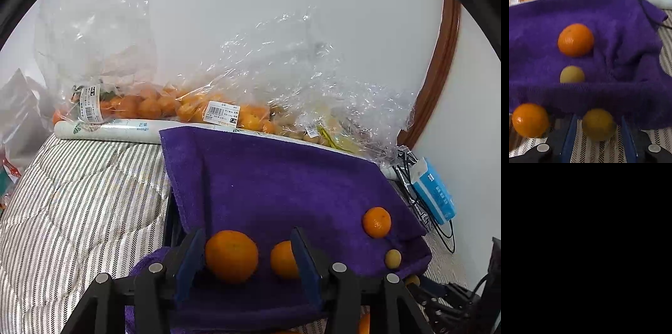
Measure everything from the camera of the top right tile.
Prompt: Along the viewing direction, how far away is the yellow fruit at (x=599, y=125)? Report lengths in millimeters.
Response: 115mm

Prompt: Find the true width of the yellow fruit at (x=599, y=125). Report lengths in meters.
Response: 0.027m

